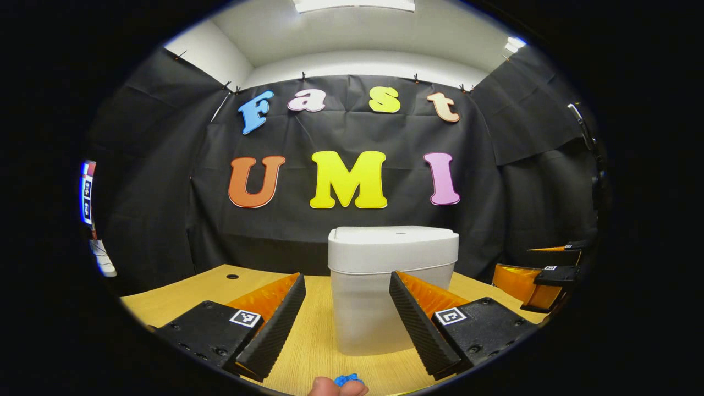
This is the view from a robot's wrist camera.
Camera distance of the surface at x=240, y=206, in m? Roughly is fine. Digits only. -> 0.66
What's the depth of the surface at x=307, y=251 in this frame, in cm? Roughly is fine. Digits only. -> 66
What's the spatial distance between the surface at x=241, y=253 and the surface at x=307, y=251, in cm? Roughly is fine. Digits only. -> 31
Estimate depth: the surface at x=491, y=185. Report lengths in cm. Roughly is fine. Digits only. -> 65
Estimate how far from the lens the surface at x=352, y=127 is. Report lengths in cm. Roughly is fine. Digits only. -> 74
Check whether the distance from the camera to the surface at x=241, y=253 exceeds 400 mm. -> Yes
